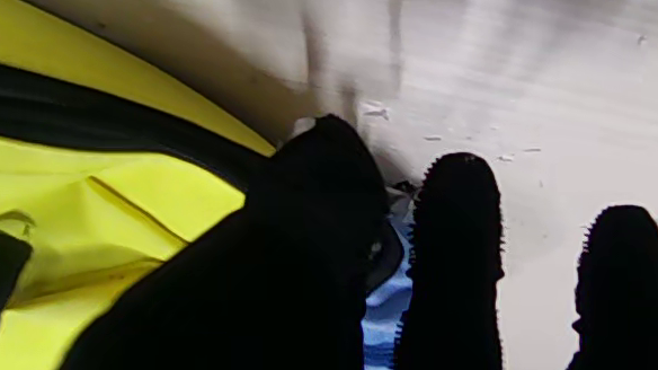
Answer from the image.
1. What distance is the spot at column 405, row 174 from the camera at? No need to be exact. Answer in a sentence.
The spot at column 405, row 174 is at a depth of 9 inches.
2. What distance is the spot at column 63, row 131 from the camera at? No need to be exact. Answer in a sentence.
The spot at column 63, row 131 is at a depth of 6 inches.
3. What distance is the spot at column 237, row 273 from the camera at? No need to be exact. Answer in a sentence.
The spot at column 237, row 273 is at a depth of 3 inches.
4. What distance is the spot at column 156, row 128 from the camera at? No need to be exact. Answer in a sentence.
The spot at column 156, row 128 is at a depth of 6 inches.
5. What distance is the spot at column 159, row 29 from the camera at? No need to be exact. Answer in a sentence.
The spot at column 159, row 29 is at a depth of 7 inches.
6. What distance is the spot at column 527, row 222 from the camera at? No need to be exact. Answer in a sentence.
The spot at column 527, row 222 is at a depth of 10 inches.
